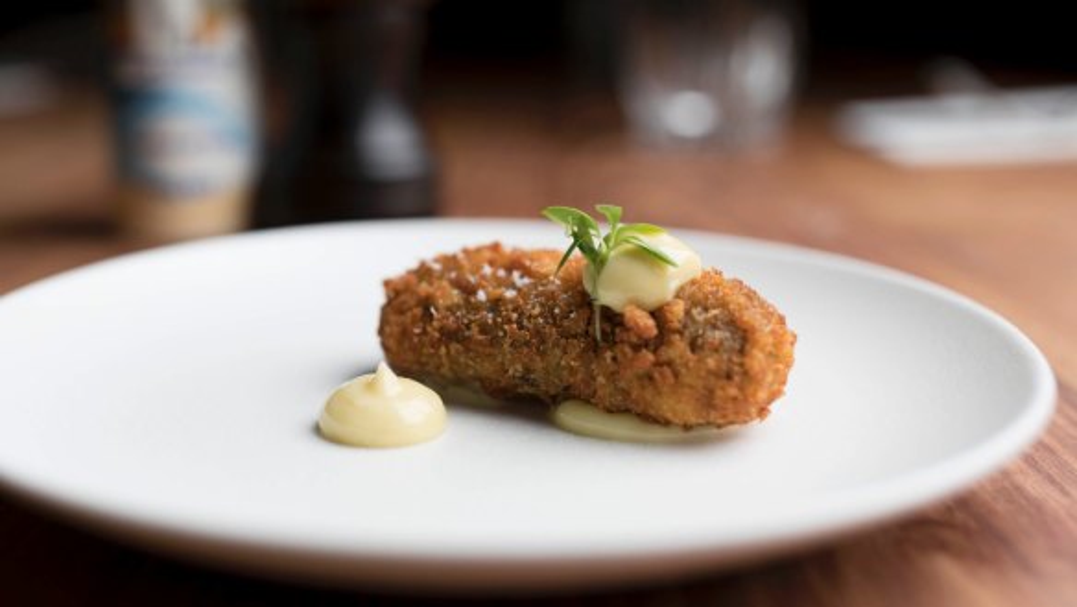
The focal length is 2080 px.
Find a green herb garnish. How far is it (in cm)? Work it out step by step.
Location: (603, 242)
Edges: (543, 214), (675, 266)
Size in pixels = sqrt((675 - 543)^2 + (266 - 214)^2) = 142 px
Real size: about 2.7 cm
Depth = focal length * real size / size in pixels = 2080 * 2.7 / 142 = 39.5 cm
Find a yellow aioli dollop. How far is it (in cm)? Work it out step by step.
Location: (620, 425)
Edges: (552, 414), (716, 434)
Size in pixels = sqrt((716 - 552)^2 + (434 - 414)^2) = 165 px
Real size: about 3.1 cm
Depth = focal length * real size / size in pixels = 2080 * 3.1 / 165 = 39.1 cm
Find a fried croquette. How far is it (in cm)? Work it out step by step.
Location: (563, 351)
Edges: (382, 310), (788, 369)
Size in pixels = sqrt((788 - 382)^2 + (369 - 310)^2) = 410 px
Real size: about 8.0 cm
Depth = focal length * real size / size in pixels = 2080 * 8.0 / 410 = 40.6 cm
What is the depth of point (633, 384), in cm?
39.5
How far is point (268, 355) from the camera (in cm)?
43.6
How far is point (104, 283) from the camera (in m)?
0.461
